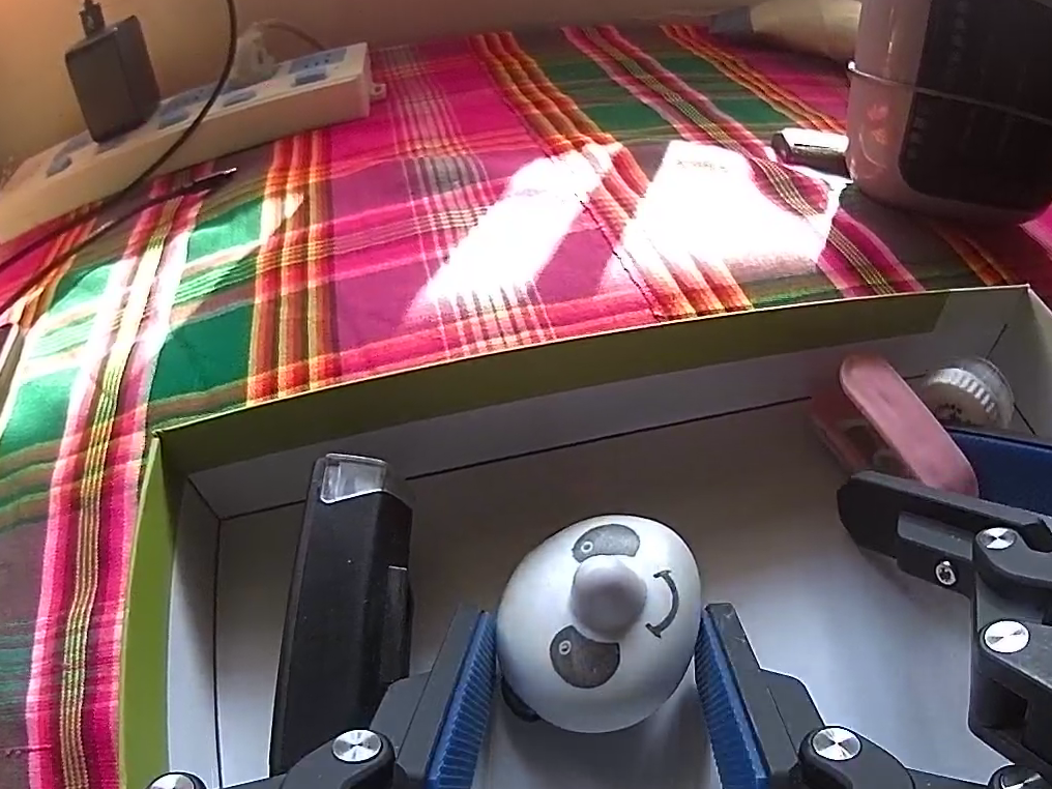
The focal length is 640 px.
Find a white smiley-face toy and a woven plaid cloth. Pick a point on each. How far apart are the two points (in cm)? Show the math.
White smiley-face toy: at (596, 618), depth ≈ 10.6 cm
Woven plaid cloth: at (580, 179), depth ≈ 24.1 cm
Offset in the image plane ≈ 14.0 cm
Depth offset = 24.1 − 10.6 = 13.5 cm
Total distance = √(offset in the image plane² + depth offset²) = √(14.0² + 13.5²) = 19.4 cm
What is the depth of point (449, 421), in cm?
13.8
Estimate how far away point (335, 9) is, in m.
0.336
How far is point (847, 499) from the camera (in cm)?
14.0
